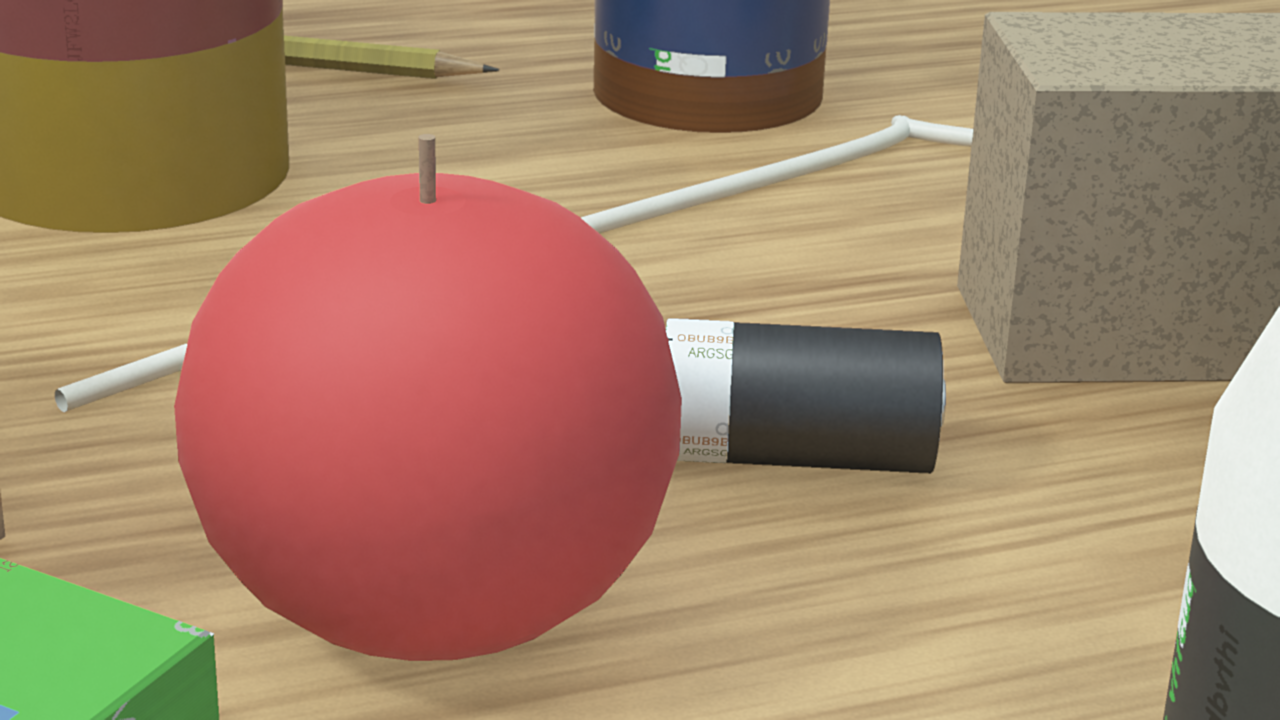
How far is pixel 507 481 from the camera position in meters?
0.32

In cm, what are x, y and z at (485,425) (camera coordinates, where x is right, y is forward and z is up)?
(-2.2, 31.7, -0.9)

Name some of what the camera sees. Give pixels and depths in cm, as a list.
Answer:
- battery (809, 395): 40.1 cm

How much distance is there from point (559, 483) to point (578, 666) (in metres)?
0.05

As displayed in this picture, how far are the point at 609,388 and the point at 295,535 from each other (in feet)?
0.16

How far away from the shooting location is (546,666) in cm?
35.7

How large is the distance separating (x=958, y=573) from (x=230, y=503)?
0.13 m

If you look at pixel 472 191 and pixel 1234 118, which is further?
pixel 1234 118

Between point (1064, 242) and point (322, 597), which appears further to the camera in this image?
point (1064, 242)

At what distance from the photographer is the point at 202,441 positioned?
33.2 centimetres

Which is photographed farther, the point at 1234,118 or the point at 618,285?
the point at 1234,118

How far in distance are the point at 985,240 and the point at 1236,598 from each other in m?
0.23

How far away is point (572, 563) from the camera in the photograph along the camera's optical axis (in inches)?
13.05

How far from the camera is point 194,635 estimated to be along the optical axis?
299 mm

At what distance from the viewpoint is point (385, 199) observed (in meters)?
0.34

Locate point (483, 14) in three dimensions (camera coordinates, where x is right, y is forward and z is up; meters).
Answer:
(-0.045, 0.647, 0.099)

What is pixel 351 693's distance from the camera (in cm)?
34.9

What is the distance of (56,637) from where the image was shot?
29.8 centimetres
